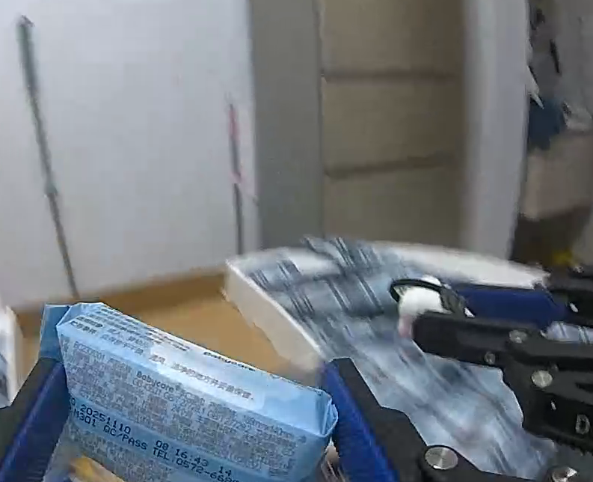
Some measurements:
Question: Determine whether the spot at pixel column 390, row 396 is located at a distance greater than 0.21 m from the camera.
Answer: yes

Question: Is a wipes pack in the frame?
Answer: yes

